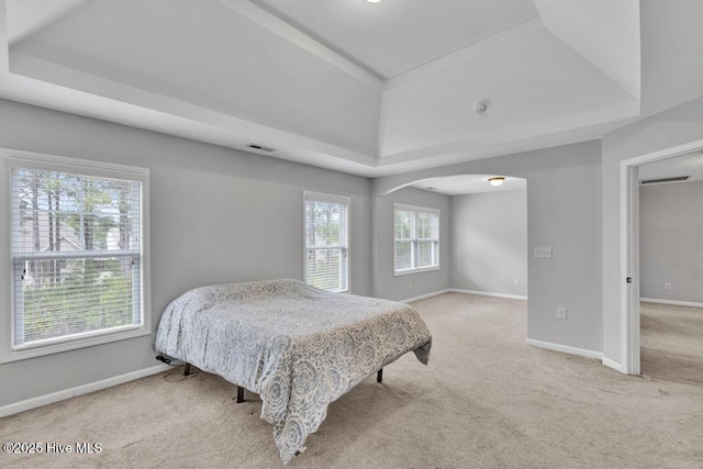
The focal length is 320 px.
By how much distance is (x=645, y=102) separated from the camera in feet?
8.80

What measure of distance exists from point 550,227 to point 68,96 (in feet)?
15.6

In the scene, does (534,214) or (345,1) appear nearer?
(345,1)

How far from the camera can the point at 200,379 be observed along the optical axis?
301 cm

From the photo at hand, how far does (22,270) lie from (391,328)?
290 cm

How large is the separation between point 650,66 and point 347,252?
3.87 metres

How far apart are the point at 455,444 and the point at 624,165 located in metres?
2.96

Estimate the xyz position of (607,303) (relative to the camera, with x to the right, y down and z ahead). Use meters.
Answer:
(2.64, 0.71, 3.30)

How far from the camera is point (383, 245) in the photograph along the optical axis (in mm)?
5809

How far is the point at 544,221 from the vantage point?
3.83 m

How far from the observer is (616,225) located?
3176 millimetres

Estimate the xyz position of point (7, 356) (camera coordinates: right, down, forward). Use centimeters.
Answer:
(-257, 91, 239)

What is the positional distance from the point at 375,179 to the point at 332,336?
3.74m

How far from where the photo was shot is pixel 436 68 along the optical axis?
3.30 meters

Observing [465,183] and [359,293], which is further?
[465,183]

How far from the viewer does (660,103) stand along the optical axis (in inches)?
103

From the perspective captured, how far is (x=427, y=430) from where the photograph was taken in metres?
2.20

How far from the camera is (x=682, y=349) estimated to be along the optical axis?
3654 millimetres

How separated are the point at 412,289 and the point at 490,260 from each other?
2.10 meters

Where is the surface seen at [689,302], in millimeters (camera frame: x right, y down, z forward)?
(6168, 1244, 5859)

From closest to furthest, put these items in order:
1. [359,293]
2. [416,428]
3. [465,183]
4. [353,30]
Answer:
1. [416,428]
2. [353,30]
3. [359,293]
4. [465,183]

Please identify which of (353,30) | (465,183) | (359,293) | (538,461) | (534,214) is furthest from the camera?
(465,183)

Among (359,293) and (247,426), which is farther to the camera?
(359,293)
